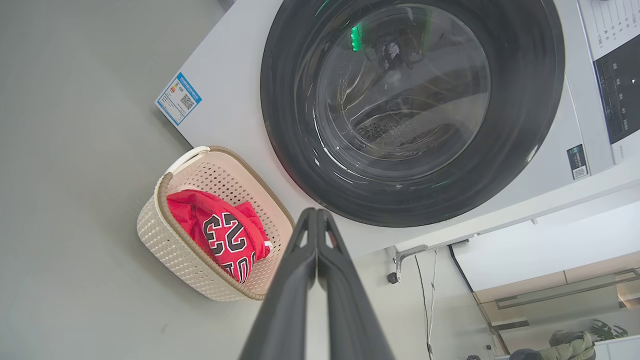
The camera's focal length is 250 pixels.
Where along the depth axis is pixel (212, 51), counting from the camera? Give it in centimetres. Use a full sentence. Pixel (212, 51) has a depth from the camera of 46.6 cm.
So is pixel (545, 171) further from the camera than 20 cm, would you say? yep
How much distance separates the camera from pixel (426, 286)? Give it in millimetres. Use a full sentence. Along the camera's viewing axis, pixel (426, 286) is 1710 mm out.
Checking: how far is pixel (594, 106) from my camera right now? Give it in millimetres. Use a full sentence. The camera is separated from pixel (594, 106) by 351 mm.
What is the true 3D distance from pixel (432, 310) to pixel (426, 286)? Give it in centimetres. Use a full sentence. As the crow flies, pixel (432, 310) to pixel (426, 286) is 16.3 cm.
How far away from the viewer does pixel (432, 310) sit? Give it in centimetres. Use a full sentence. From the lens, pixel (432, 310) is about 158.5 cm away.
